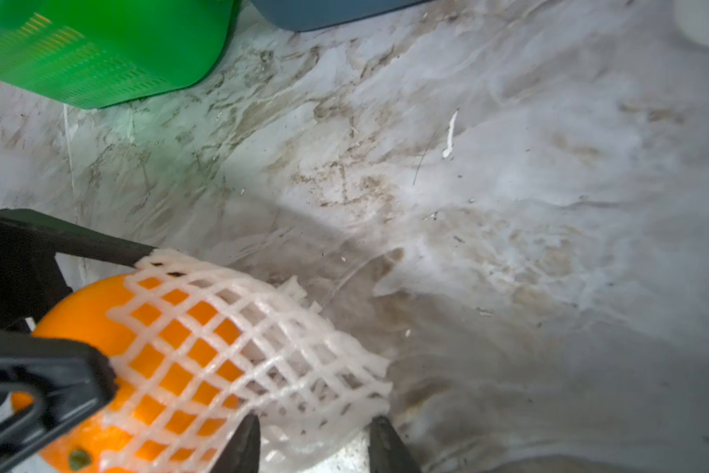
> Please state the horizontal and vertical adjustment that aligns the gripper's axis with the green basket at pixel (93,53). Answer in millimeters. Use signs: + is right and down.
[-129, -112]
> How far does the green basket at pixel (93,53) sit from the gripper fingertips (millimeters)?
220
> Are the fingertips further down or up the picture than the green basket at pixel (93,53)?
down
